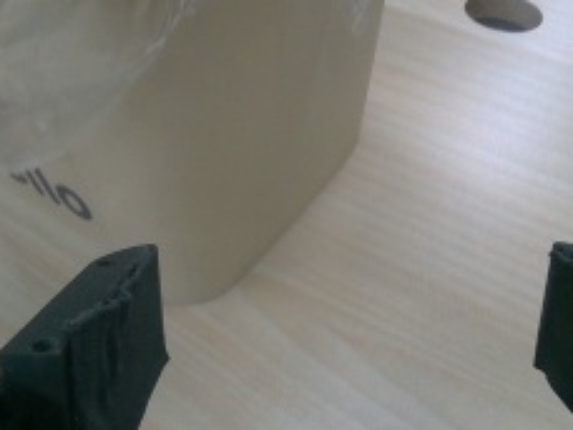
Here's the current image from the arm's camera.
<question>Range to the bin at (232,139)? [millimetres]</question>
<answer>163 millimetres.</answer>
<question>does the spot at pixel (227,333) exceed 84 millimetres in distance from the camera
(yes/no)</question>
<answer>Yes.</answer>
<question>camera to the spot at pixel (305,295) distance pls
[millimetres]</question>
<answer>214 millimetres.</answer>
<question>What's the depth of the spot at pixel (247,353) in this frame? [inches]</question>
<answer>7.8 inches.</answer>
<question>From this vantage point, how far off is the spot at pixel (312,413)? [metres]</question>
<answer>0.184 metres.</answer>
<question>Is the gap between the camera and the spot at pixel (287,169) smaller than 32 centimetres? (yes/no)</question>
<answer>Yes.</answer>
